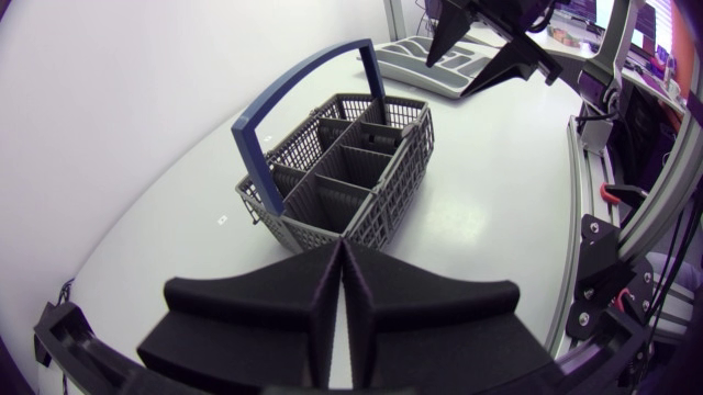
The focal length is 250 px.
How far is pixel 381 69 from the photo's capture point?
638mm

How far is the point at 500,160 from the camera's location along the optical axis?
35.3 cm

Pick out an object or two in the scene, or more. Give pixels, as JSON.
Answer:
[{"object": "basket", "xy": [346, 177]}]

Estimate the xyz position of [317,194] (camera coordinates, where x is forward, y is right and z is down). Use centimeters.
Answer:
(26.8, -2.5, 1.7)

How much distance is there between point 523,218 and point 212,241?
479mm

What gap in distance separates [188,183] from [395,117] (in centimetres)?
48.8

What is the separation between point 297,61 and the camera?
0.881 m

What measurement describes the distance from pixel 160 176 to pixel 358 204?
660 millimetres

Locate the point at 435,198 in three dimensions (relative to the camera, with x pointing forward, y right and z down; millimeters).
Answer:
(337, 134, 27)

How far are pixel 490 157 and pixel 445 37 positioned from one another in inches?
9.35

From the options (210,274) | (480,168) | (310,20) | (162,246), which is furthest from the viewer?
(310,20)

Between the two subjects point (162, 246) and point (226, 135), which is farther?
point (226, 135)

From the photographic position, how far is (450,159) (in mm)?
381

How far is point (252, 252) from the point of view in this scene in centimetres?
33.9

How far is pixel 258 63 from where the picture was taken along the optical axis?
2.476 ft

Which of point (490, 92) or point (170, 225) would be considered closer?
point (170, 225)

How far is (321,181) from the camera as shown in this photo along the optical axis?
0.846 ft

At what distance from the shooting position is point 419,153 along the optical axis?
294 millimetres
